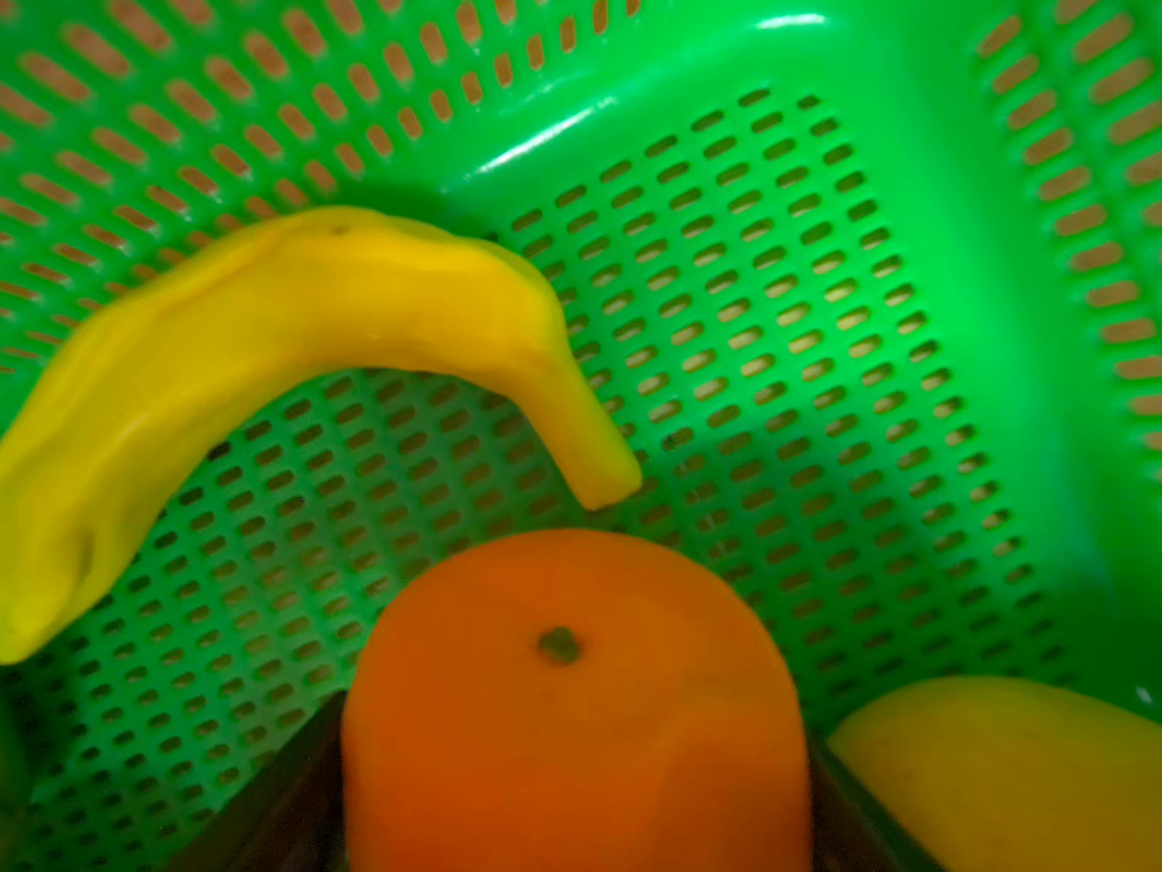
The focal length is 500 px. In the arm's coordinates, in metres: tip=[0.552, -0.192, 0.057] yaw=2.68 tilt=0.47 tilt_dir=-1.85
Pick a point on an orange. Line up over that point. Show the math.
Orange: pixel (567, 604)
Where the gripper would land: (555, 655)
Offset right in the picture ~ 0.005 m
Offset up in the picture ~ 0.026 m
Picture right, in the arm's axes = (cos(yaw), sin(yaw)) = (cos(2.68), sin(2.68)) = (-0.895, 0.445)
Picture up, in the arm's axes = (-sin(yaw), cos(yaw)) = (-0.445, -0.895)
Move = offset right * picture right + offset up * picture up = 0.005 * (-0.895, 0.445) + 0.026 * (-0.445, -0.895) = (-0.016, -0.021) m
New position = tip + move = (0.552, -0.192) + (-0.016, -0.021) = (0.536, -0.213) m
Distance to move = sqrt((-0.016)**2 + (-0.021)**2) = 0.026 m
Lined up before the move (within 0.02 m)? 0.026 >= 0.02, so no
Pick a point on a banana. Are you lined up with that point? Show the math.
Banana: pixel (257, 349)
Where the gripper would land: (555, 655)
Offset right in the picture ~ -0.052 m
Offset up in the picture ~ 0.065 m
Picture right, in the arm's axes = (cos(yaw), sin(yaw)) = (cos(2.68), sin(2.68)) = (-0.895, 0.445)
Picture up, in the arm's axes = (-sin(yaw), cos(yaw)) = (-0.445, -0.895)
Move = offset right * picture right + offset up * picture up = -0.052 * (-0.895, 0.445) + 0.065 * (-0.445, -0.895) = (0.018, -0.081) m
New position = tip + move = (0.552, -0.192) + (0.018, -0.081) = (0.570, -0.273) m
Distance to move = sqrt(0.018**2 + (-0.081)**2) = 0.083 m
Lined up (within 0.02 m)? 0.083 >= 0.02, so no
